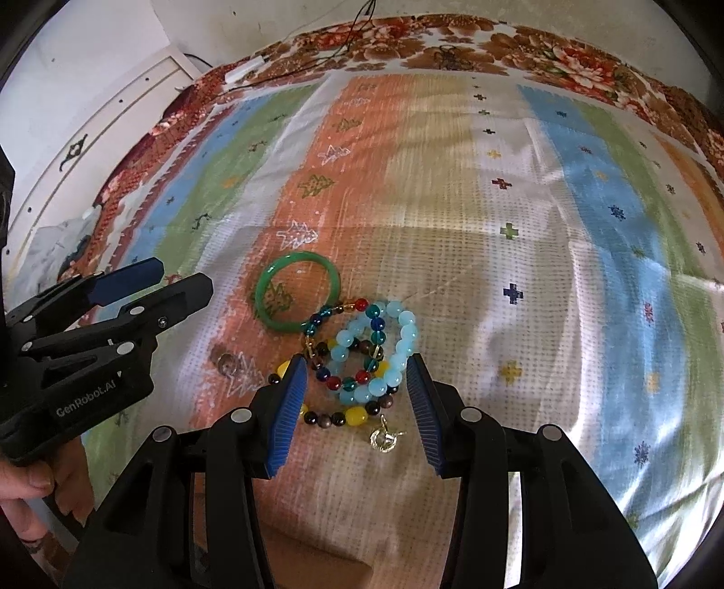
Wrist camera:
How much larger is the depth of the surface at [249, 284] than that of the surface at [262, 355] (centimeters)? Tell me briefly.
3.4 cm behind.
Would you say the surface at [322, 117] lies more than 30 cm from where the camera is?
Yes.
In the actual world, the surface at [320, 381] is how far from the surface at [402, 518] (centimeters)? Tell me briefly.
About 10.6 cm apart.
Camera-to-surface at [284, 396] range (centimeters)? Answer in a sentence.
It's 8.9 cm away.
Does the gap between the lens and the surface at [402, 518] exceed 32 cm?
No.
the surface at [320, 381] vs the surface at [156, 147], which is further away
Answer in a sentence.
The farther one is the surface at [156, 147].
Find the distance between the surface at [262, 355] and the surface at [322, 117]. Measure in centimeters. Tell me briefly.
approx 35.9 cm
